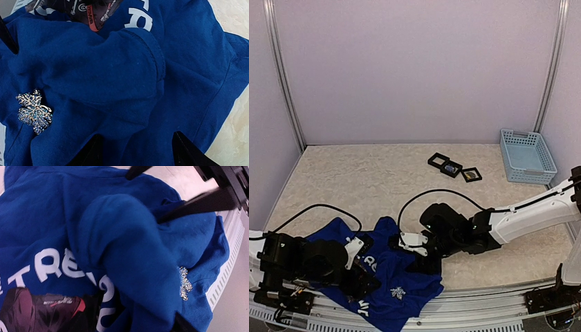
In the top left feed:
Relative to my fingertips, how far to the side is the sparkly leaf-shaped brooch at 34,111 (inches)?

3.4 in left

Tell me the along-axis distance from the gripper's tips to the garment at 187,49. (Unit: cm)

9.1 cm

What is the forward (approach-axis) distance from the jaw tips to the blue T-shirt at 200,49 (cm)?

9.0 cm

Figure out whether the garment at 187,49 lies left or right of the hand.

right

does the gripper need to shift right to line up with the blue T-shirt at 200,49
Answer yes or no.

yes

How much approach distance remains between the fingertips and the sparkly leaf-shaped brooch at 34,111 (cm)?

0.9 cm

